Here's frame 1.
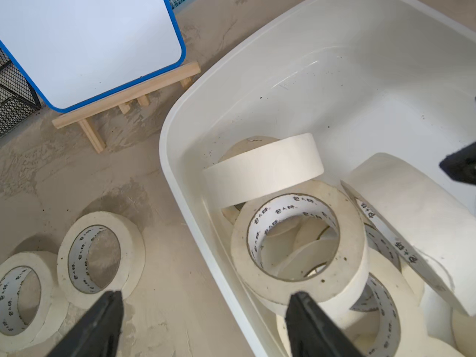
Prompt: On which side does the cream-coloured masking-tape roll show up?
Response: Left

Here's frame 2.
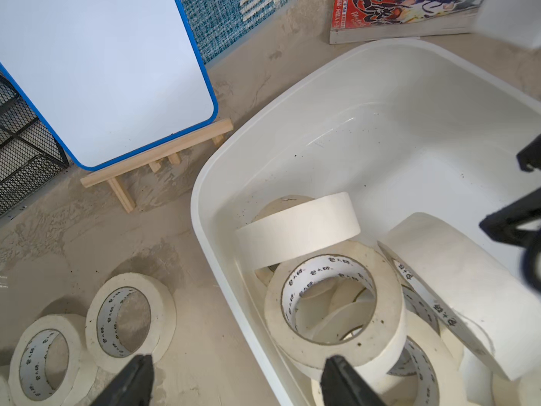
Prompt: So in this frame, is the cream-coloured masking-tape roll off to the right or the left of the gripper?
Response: Left

